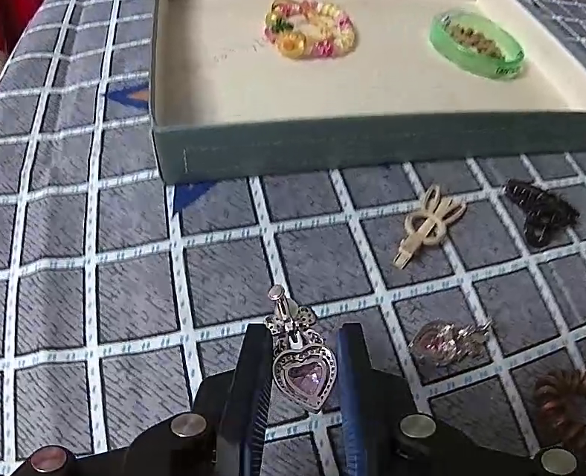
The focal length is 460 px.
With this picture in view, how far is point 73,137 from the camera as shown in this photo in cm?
22.7

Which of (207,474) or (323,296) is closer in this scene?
(207,474)

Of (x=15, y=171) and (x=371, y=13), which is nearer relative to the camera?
(x=15, y=171)

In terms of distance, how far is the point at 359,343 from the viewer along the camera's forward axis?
4.38 inches

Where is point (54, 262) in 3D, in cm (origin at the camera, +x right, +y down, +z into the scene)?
(-10.4, 1.1, 18.2)

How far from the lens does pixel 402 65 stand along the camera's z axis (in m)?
0.280

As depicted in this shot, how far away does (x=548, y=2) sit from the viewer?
41.3 cm

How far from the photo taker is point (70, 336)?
16.4cm

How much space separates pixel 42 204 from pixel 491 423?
22.0cm

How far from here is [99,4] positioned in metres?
0.317

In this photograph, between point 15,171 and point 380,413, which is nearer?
point 380,413

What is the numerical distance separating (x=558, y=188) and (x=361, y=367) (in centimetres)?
19.9

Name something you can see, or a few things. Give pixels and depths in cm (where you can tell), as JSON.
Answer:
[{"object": "cloth", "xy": [63, 307], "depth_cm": 17.1}, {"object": "tray", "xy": [375, 143], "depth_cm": 21.3}, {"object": "heart clip", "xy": [303, 367], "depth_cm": 13.7}, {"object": "bead bracelet", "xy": [310, 28]}]

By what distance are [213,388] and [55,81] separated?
0.805 feet

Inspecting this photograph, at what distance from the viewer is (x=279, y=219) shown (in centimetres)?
20.4

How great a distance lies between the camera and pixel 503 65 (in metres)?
0.277

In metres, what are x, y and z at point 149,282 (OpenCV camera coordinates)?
(-0.059, 0.019, 0.181)

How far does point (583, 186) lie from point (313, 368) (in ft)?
0.681
